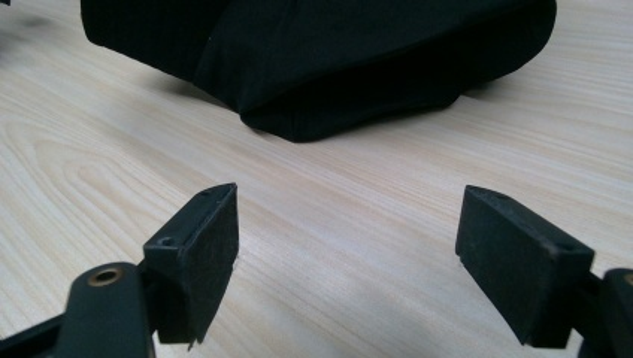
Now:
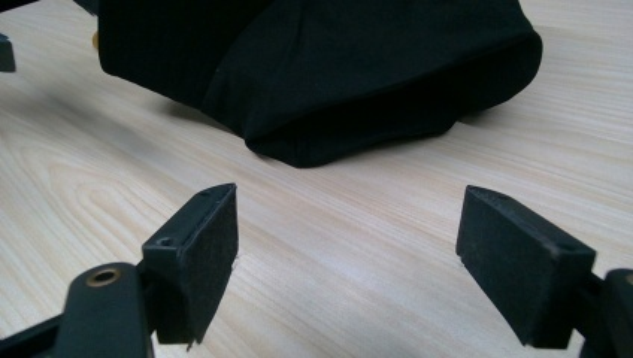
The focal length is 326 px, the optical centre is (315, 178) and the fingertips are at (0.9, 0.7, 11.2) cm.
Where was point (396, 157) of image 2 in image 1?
[398, 131]
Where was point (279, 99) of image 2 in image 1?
[275, 68]
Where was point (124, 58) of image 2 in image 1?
[111, 27]
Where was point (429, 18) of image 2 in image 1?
out of view
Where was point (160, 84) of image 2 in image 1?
[149, 55]
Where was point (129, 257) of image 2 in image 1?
[119, 233]
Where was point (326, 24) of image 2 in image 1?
out of view
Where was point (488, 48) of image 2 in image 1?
[499, 11]
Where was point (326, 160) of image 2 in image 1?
[324, 134]
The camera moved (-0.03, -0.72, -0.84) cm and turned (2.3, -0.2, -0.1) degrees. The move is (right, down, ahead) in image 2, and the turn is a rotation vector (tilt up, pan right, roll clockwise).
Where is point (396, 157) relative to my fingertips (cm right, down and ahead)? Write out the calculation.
Match in image 1: (398, 131)
Lens distortion: small
Without the rotation = (398, 131) rotated by (-2.3, 0.2, 0.1) degrees = (399, 144)
Shift in y = 144 - 157 = -13 px
Pixels from centre = 144 - 178 = -34 px
Depth = (focal length * move down - pixels from centre * move ahead) / shift = (326 * (-0.72) - (-34) * (-0.84)) / (-13) = (-234.72 - 28.56) / (-13) = -263.28 / (-13) = 20.3 cm
Right of the camera = (x - centre x) * depth / focal length = (396 - 315) * 20.3 / 326 = 5.0 cm
Down from the camera = (y - centre y) * depth / focal length = (157 - 178) * 20.3 / 326 = -1.3 cm
Offset = (right, down, depth) - fingertips = (5.0, -1.3, 20.3) - (0.9, 0.7, 11.2) = (4.1, -2.0, 9.1) cm
If I closed now, would that point be between the fingertips? no
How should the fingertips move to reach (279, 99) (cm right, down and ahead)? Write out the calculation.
Match in image 1: (275, 68)
Lens distortion: small
Without the rotation = (275, 68) rotated by (-2.3, 0.2, 0.1) degrees = (277, 82)
Shift in y = 82 - 99 = -17 px
Pixels from centre = 82 - 178 = -96 px
Depth = (focal length * move down - pixels from centre * move ahead) / shift = (326 * (-0.72) - (-96) * (-0.84)) / (-17) = (-234.72 - 80.64) / (-17) = -315.36 / (-17) = 18.6 cm
Right of the camera = (x - centre x) * depth / focal length = (279 - 315) * 18.6 / 326 = -2.1 cm
Down from the camera = (y - centre y) * depth / focal length = (99 - 178) * 18.6 / 326 = -4.5 cm
Offset = (right, down, depth) - fingertips = (-2.1, -4.5, 18.6) - (0.9, 0.7, 11.2) = (-3.0, -5.2, 7.4) cm
If I closed now, would that point be between the fingertips? no
